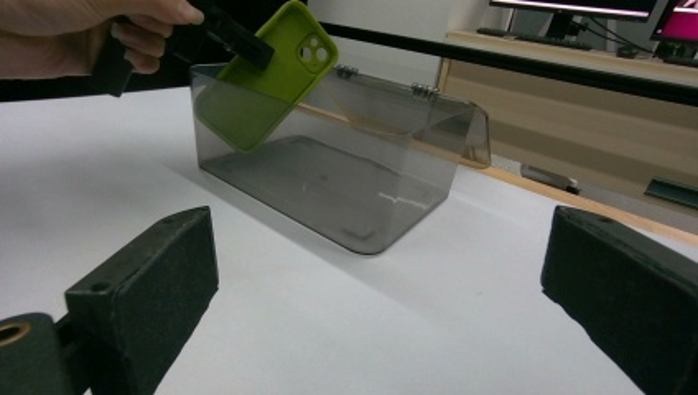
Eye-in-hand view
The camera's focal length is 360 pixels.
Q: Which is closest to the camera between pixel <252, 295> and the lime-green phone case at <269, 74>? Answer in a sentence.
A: Out of pixel <252, 295> and the lime-green phone case at <269, 74>, closest to the camera is pixel <252, 295>.
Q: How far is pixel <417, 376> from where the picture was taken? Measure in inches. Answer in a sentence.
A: From where the picture was taken, pixel <417, 376> is about 7.4 in away.
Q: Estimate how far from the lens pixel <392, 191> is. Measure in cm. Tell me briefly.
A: Pixel <392, 191> sits 24.9 cm from the camera.
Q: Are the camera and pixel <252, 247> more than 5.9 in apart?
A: yes
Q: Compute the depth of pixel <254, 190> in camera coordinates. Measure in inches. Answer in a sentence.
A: From the viewpoint of this photo, pixel <254, 190> is 12.7 in away.
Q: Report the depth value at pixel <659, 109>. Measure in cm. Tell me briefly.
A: In camera coordinates, pixel <659, 109> has a depth of 110.4 cm.
